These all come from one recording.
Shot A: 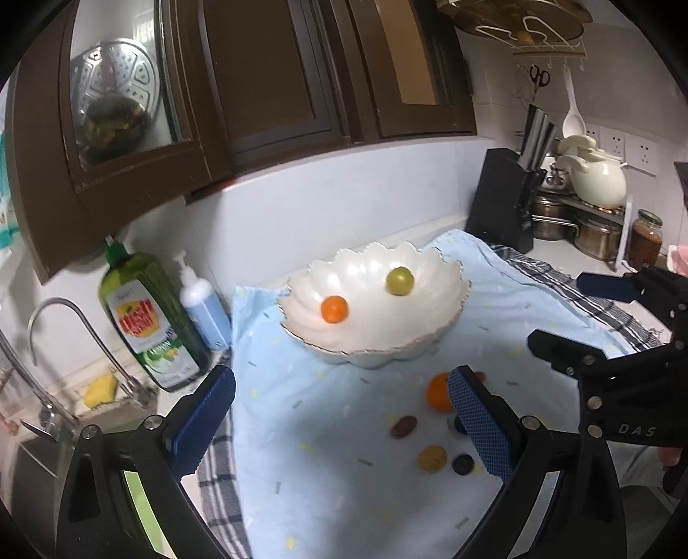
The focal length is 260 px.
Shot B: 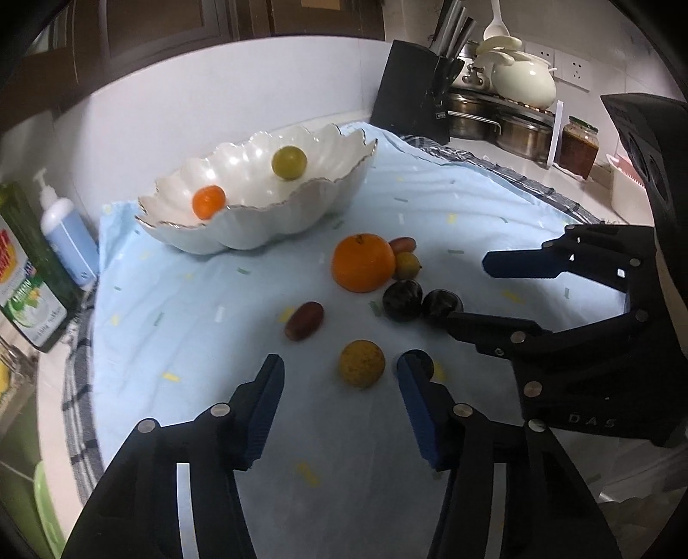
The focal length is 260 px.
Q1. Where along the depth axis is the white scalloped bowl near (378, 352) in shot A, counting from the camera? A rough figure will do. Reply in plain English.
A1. I'd say 11 inches.

